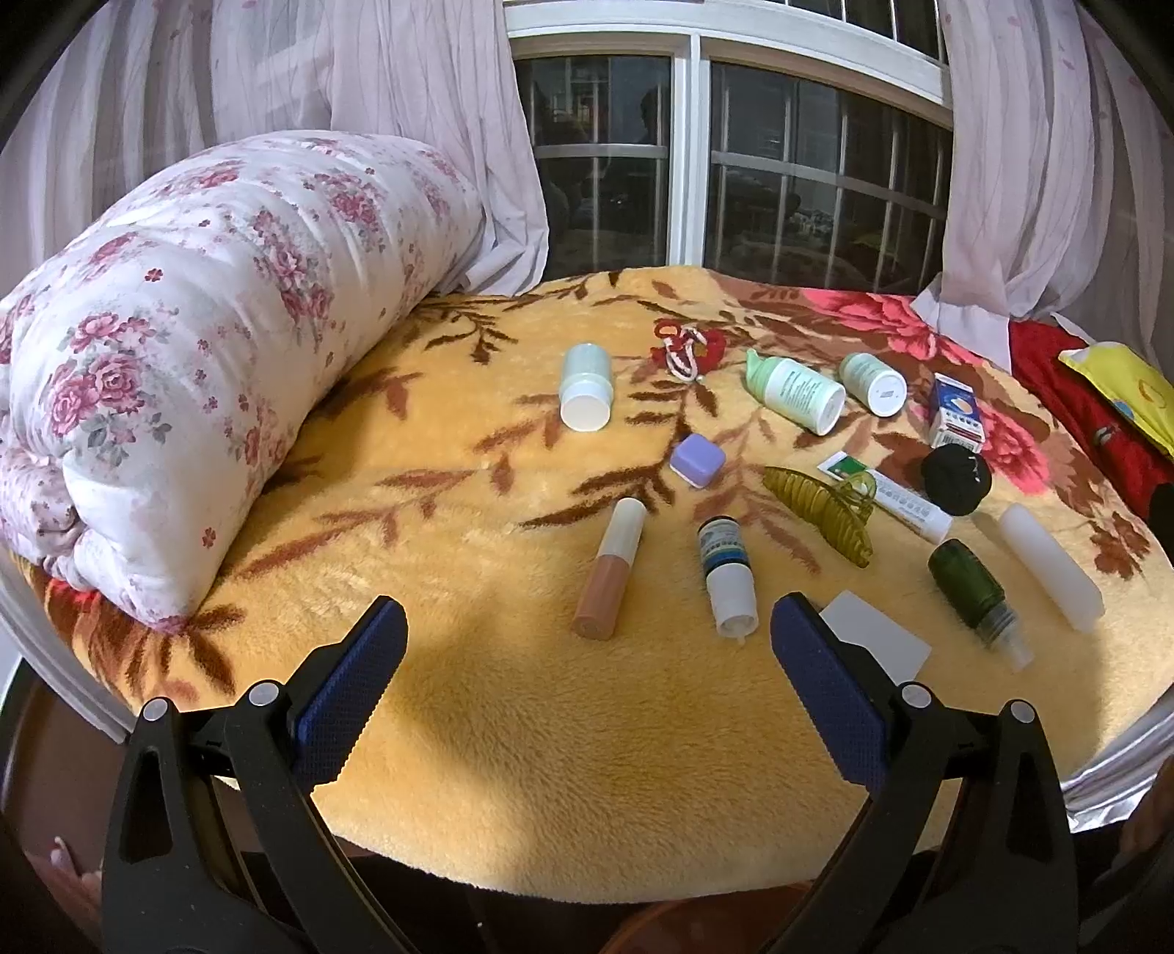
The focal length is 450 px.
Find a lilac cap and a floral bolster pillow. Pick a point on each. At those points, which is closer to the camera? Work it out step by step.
Lilac cap: at (698, 459), depth ≈ 29.2 cm
Floral bolster pillow: at (246, 279), depth ≈ 19.1 cm
Comparison: 19.1 < 29.2
Answer: floral bolster pillow
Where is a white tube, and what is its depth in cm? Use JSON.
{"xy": [915, 511], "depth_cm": 24.9}
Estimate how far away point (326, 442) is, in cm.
32.7
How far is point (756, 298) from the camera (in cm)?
59.0
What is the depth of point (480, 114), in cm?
46.3
